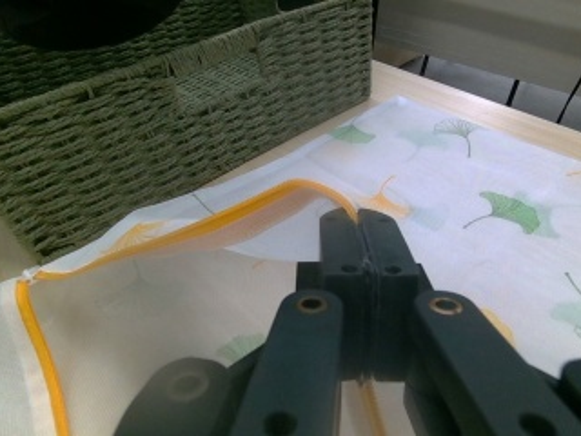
Prompt: Estimate depth: the spot at <97, 99>. Roughly is fine.
Response: roughly 0.29 metres

Prompt: What depth would a depth sensor at the camera report for the spot at <316, 327>? Roughly is fine.
Response: roughly 0.06 metres

Prompt: Who is nearer to the camera, the spot at <302, 307> or the spot at <213, 189>?
Response: the spot at <302, 307>

Prompt: Estimate the distance between the camera and the spot at <389, 260>. Roughly is fine.
Response: roughly 0.08 metres

Prompt: distance from camera to the spot at <503, 295>? Roughly is fine.
Response: roughly 0.25 metres

Prompt: Judging from the image, how far is the spot at <97, 99> from the spot at <213, 189>? Roughly is fine.
Response: roughly 0.12 metres

Prompt: What distance is the spot at <265, 293> from the camera at? Roughly is fine.
Response: roughly 0.26 metres

